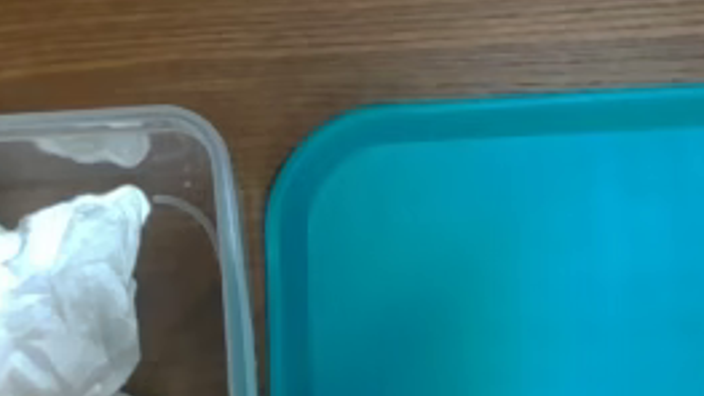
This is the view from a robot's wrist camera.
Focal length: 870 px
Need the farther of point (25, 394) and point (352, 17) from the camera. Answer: Point (352, 17) lies farther out.
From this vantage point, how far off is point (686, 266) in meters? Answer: Its depth is about 0.346 m.
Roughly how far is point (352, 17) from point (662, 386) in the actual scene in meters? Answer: 0.192 m
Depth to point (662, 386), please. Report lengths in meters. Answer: Maybe 0.343 m.
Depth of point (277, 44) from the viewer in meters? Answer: Depth: 0.362 m.
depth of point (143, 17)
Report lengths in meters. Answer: Its depth is about 0.365 m.
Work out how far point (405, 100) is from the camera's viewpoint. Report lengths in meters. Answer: Estimated at 0.358 m.
